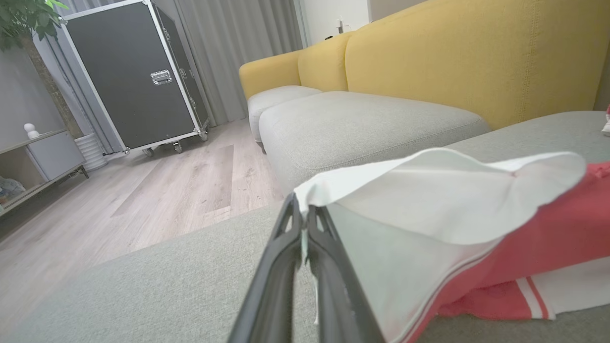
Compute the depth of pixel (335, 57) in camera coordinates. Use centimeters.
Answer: 161.6 cm
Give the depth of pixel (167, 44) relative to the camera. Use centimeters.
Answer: 207.8 cm
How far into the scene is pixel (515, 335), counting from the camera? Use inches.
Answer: 5.7 in
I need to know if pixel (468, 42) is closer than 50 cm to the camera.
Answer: no
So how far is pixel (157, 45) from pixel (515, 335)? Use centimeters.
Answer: 259.8 cm
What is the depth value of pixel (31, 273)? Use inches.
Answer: 39.1 in
